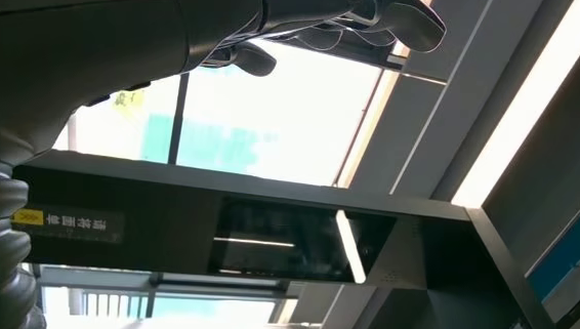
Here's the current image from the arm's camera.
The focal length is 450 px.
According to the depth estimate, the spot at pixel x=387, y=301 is 11.6 ft from the camera.
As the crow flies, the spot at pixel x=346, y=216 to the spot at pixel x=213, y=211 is 0.6 ft.
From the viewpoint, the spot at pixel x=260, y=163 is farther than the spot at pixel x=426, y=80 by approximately 1.8 ft.
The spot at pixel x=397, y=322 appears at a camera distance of 12.0 ft.
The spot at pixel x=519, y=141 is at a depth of 6.4 ft.
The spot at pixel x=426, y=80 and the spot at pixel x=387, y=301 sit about 5.8 ft from each other.
